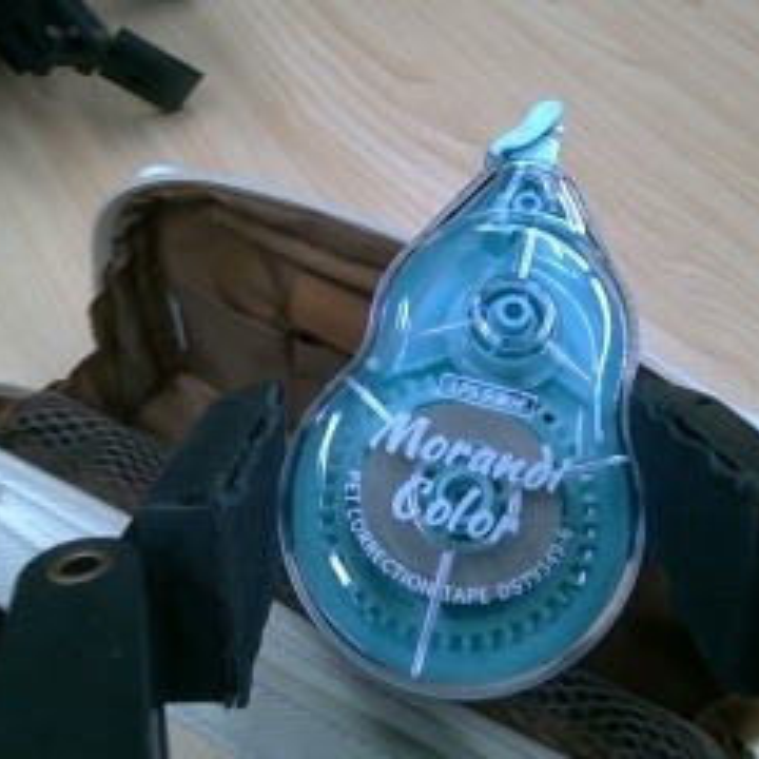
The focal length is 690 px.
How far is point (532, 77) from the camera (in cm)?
33.9
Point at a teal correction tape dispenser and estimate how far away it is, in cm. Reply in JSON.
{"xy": [460, 504], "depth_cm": 8.1}
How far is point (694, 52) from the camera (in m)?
0.351
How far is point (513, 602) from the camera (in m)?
0.081
